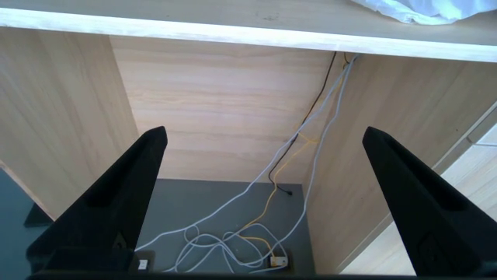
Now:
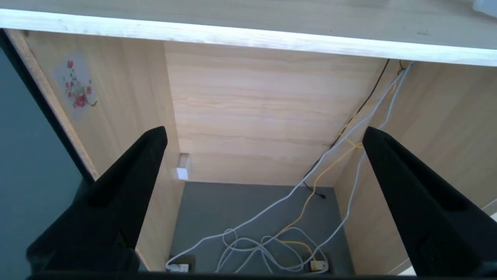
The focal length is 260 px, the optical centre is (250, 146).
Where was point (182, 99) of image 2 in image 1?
[137, 95]
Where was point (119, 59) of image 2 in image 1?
[36, 50]
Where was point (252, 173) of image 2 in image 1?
[218, 170]
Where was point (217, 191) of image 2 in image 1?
[183, 187]
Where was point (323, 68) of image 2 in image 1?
[271, 63]
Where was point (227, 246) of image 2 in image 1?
[187, 242]
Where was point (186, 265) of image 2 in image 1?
[145, 261]
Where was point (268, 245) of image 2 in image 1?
[229, 241]
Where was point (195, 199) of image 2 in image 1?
[161, 195]
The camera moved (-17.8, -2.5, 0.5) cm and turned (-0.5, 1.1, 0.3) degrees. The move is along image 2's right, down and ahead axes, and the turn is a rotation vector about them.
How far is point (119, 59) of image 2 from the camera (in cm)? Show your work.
Same point in image 1: (36, 50)
Lens distortion: small
Without the rotation = (36, 50) rotated by (0.5, -1.1, -0.3) degrees = (26, 47)
Disparity in x = 26 - 119 = -93 px
Pixels from centre = 26 - 250 = -224 px
Depth = (focal length * move right - pixels from centre * move ahead) / disparity = (260 * (-17.8) - (-224) * 0.5) / (-93) = (-4628 - (-112)) / (-93) = -4516 / (-93) = 48.6 cm
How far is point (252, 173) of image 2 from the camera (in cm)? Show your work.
Same point in image 1: (218, 170)
Lens distortion: small
Without the rotation = (218, 170) rotated by (0.5, -1.1, -0.3) degrees = (213, 168)
Disparity in x = 213 - 252 = -39 px
Pixels from centre = 213 - 250 = -37 px
Depth = (focal length * move right - pixels from centre * move ahead) / disparity = (260 * (-17.8) - (-37) * 0.5) / (-39) = (-4628 - (-18.5)) / (-39) = -4609.5 / (-39) = 118.2 cm
